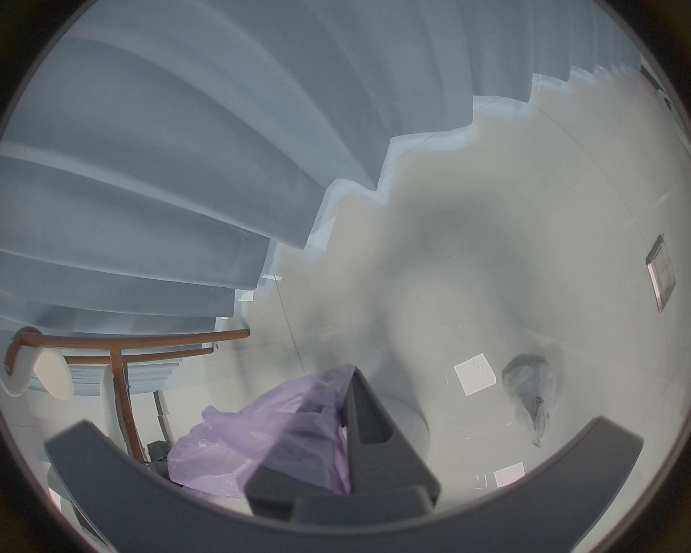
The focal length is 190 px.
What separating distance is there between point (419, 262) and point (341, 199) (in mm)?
217

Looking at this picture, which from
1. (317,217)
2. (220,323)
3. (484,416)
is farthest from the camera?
(220,323)

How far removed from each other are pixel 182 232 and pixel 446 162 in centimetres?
51.5

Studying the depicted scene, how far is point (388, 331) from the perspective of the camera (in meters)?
0.322

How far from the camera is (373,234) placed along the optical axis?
13.81 inches

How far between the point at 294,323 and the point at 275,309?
0.080m

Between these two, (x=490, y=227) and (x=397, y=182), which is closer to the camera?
(x=490, y=227)

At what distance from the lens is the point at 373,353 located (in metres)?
0.331

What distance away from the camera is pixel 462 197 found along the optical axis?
10.61 inches

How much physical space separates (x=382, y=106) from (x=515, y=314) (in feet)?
1.310

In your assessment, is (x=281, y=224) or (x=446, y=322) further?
(x=281, y=224)

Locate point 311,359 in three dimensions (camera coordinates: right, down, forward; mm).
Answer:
(-76, 187, 401)

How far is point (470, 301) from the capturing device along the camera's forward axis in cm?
26.0

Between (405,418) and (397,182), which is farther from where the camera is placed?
(397,182)

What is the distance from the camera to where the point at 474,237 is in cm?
26.1

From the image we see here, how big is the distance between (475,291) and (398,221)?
0.583 feet

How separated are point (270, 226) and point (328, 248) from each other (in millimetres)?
134

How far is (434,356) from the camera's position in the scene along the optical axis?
0.277m

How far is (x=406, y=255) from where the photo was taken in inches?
12.43

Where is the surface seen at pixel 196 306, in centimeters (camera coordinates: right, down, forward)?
(-41.2, 8.1, 43.2)

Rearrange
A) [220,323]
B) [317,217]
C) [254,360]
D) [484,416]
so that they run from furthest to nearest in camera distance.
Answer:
[220,323] > [254,360] > [317,217] > [484,416]

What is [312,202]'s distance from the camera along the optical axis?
0.371m

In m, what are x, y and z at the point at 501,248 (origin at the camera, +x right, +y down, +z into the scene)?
(0.248, -0.044, 0.240)
